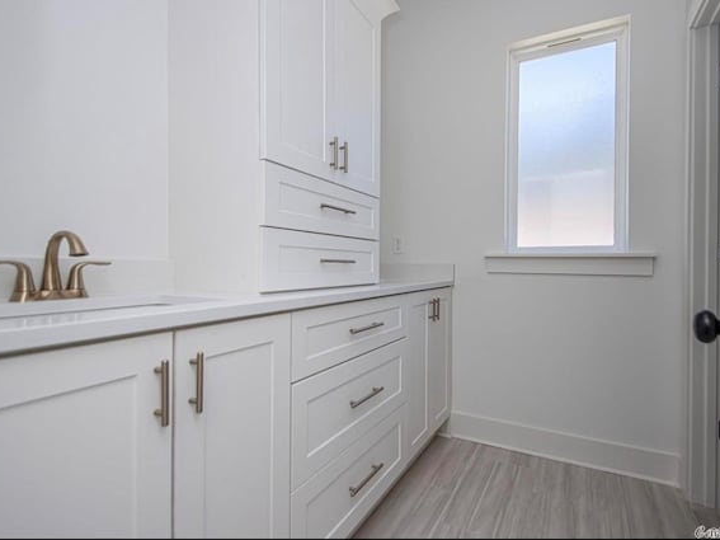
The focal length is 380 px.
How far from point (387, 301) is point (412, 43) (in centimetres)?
136

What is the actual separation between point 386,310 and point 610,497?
836 millimetres

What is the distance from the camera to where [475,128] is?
166cm

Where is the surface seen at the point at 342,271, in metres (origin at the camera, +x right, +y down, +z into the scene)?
(-0.06, 0.00, 1.22)

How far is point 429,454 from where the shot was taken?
1.96 ft

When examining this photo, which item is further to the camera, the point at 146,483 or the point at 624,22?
the point at 624,22

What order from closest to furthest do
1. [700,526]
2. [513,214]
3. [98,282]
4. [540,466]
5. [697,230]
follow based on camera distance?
[700,526]
[540,466]
[98,282]
[697,230]
[513,214]

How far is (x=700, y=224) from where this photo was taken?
3.63 ft

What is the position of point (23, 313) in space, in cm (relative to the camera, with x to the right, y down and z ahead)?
(-63, 8, 72)

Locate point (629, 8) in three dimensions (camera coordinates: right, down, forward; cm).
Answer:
(97, -94, 133)

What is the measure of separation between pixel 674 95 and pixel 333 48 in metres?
1.16

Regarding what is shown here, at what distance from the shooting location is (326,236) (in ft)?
3.73

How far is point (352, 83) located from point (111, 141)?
736mm

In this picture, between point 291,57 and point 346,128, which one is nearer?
point 291,57

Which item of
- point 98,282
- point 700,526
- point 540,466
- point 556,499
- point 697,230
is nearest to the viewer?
point 700,526

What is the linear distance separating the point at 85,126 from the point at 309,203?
0.56 metres

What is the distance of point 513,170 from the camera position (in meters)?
0.82

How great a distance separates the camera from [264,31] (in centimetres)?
91

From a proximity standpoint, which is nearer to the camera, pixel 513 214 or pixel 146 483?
pixel 146 483

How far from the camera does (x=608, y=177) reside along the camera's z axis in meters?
0.45

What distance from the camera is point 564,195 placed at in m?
0.39

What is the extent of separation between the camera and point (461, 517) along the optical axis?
0.91 ft

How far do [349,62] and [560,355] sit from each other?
1.33 m
